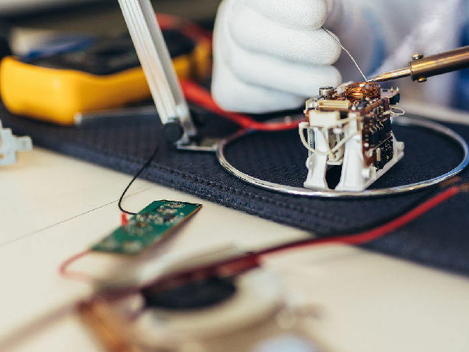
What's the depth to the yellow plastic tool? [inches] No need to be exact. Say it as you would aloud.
Seventeen inches

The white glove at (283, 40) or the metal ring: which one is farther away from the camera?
The white glove

